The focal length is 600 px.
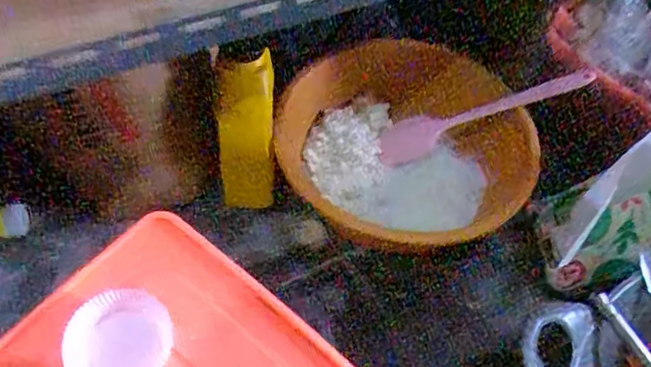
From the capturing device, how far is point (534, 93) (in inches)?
26.89

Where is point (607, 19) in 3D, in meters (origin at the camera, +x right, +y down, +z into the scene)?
(0.300, -0.175, 0.644)

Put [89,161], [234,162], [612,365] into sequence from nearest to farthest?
[612,365], [89,161], [234,162]

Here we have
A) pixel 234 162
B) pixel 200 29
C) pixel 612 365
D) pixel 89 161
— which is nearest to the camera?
pixel 200 29

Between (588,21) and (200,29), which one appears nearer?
(200,29)

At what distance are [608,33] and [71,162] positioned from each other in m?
0.577

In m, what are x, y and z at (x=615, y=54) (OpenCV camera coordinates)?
(0.314, -0.139, 0.654)

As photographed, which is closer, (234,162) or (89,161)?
(89,161)

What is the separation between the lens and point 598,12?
0.644 meters

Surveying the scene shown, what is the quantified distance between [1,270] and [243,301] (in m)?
0.409

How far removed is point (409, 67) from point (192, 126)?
0.256 metres

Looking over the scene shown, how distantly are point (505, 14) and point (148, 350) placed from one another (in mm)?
492

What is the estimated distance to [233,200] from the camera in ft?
2.333

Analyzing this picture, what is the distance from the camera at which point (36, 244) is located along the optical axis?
0.684m

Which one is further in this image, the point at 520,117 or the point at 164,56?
the point at 520,117

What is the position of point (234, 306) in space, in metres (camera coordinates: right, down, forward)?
(-0.065, 0.087, 0.429)

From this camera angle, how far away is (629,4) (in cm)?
62.8

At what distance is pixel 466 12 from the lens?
64.1cm

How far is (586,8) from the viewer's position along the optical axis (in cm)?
64.3

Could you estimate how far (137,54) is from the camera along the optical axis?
49.3 centimetres

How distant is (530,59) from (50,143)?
0.519 m

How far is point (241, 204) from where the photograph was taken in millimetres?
713

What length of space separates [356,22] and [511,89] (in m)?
0.226
